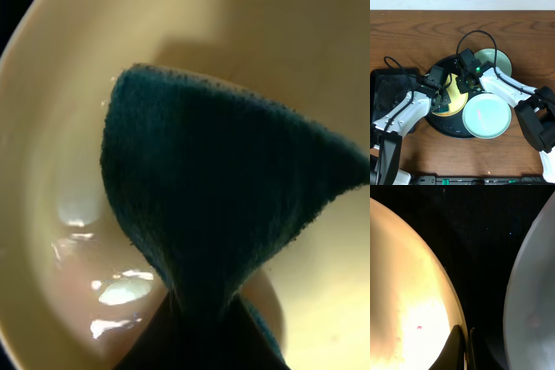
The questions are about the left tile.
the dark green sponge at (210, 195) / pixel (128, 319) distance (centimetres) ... 5.9
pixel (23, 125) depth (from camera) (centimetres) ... 9.6
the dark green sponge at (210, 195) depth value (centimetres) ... 7.3
